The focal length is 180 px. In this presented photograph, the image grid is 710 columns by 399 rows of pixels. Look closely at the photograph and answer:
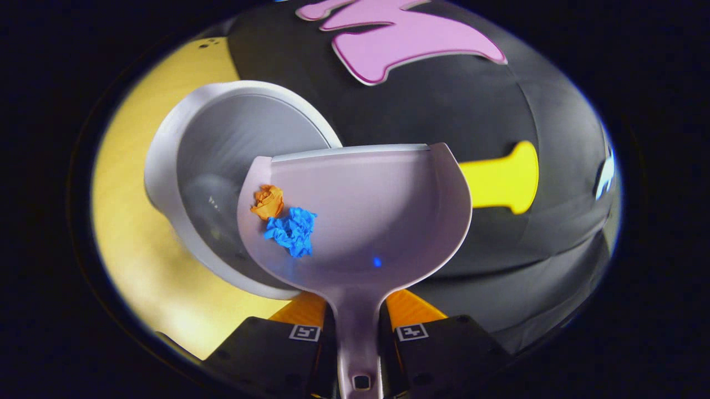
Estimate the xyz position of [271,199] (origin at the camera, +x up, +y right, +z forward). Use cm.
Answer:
(0.5, -8.2, 15.8)

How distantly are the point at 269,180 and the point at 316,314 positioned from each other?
0.500 ft

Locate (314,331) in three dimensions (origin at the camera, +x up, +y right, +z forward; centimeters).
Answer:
(-6.9, -2.0, 6.2)

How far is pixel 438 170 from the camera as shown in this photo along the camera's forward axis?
165mm

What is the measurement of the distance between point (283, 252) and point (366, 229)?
0.265 feet

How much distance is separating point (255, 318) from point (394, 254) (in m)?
0.128

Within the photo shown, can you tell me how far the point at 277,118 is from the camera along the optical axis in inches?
6.16

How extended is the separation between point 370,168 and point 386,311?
0.460ft

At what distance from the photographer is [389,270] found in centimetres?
14.4

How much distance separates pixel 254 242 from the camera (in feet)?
0.411

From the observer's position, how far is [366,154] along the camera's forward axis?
170 millimetres

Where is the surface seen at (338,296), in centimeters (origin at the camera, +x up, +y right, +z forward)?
(-7.3, -1.2, 10.7)

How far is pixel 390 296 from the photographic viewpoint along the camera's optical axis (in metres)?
0.108

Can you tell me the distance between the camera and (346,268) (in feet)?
0.497

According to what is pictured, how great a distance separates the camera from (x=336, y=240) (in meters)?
0.159

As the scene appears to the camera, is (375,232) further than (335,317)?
Yes

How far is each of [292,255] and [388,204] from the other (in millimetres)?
104

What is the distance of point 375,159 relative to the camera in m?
0.169

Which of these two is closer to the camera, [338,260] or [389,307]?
[389,307]

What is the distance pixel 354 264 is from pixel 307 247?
1.83 inches

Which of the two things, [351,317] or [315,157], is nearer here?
[351,317]
